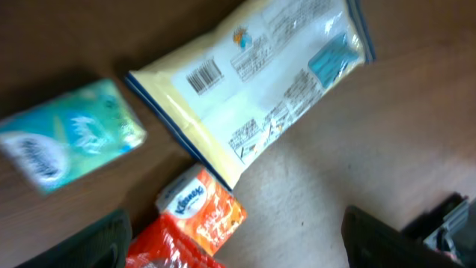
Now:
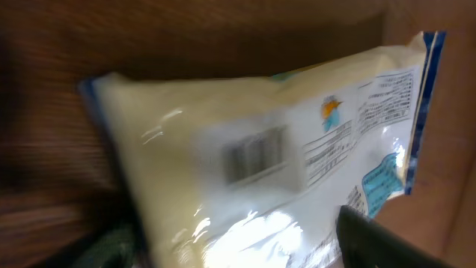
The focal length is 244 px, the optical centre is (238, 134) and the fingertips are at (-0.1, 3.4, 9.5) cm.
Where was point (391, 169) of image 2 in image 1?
[340, 47]
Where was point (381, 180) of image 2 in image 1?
[327, 58]
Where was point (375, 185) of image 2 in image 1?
[322, 63]
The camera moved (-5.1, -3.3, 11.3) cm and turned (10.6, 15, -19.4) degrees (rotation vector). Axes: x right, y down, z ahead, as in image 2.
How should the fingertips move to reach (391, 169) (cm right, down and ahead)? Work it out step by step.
Same point in image 1: (340, 47)
Lens distortion: small
With the camera's turn undone = (340, 47) rotated by (-10.6, -15, 19.4) degrees = (283, 123)
Disparity in x = 283 - 391 = -108 px
Pixels from centre = 283 - 238 = 45 px
Depth = (focal length * move right - pixels from centre * move ahead) / disparity = (244 * (-5.1) - 45 * 11.3) / (-108) = (-1244.4 - 508.5) / (-108) = -1752.9 / (-108) = 16.2 cm
Right of the camera ~ 10.3 cm
Down from the camera ~ 2.4 cm
Offset = (right, down, depth) - fingertips = (10.3, 2.4, 16.2) - (-0.1, 3.4, 9.5) = (10.4, -1.0, 6.7) cm
Between the fingers? no
